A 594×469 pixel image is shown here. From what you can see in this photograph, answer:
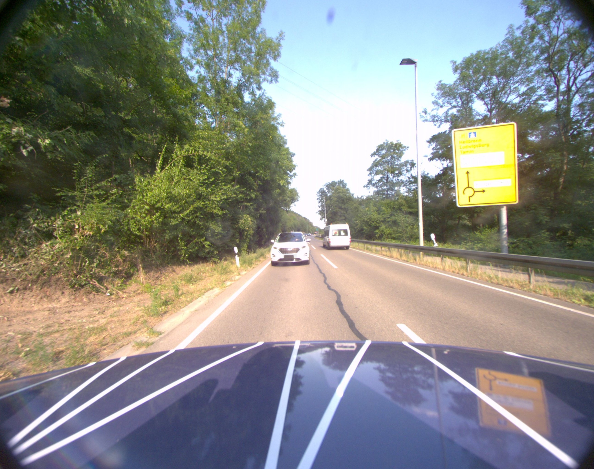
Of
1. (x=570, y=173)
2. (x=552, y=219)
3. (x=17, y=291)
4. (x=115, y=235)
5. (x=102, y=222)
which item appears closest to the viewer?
(x=17, y=291)

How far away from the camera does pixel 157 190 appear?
6.07 metres

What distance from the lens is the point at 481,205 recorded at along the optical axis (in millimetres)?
8671

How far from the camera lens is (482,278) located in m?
6.95

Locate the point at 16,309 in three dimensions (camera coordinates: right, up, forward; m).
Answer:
(-5.33, -1.38, 3.95)

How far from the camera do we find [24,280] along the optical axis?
4119mm

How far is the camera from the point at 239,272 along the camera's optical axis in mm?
9453

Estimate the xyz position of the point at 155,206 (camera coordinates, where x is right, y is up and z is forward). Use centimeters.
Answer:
(-409, 86, 597)

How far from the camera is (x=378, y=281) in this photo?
697 centimetres

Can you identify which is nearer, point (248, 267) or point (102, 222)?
point (102, 222)

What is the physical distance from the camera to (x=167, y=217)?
6.88m

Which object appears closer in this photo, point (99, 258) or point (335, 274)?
point (99, 258)

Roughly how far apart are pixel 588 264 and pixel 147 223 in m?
14.8

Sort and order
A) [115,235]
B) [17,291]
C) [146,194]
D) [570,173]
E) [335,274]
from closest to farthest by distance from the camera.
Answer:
[17,291] → [146,194] → [115,235] → [335,274] → [570,173]

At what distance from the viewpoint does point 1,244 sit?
13.7ft

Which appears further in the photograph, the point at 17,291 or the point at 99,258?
the point at 99,258

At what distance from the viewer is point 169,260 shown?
7.75 meters

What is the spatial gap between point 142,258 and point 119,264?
1.87ft

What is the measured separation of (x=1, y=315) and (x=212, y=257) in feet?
20.2

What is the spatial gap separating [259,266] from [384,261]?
695cm

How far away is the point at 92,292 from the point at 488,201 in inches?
536

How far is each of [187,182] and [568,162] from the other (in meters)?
25.4

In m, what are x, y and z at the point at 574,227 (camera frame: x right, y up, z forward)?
(21.05, 0.72, 15.91)
